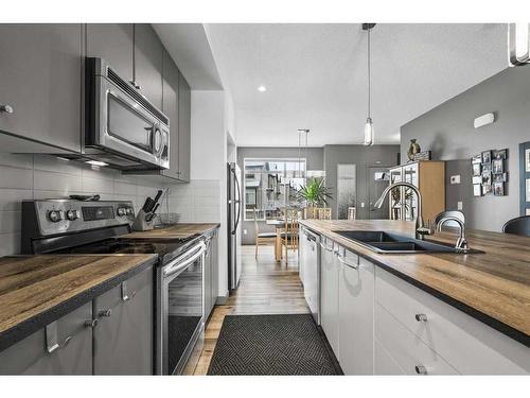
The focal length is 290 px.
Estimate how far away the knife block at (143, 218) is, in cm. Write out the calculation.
Endpoints: (132, 223), (154, 223)
True size ≈ 16.5 cm
Size in the image = 154 − 132 = 22 px
Distance from the camera = focal length × true size / size in the image = 290 × 16.5 / 22 = 217.5 cm
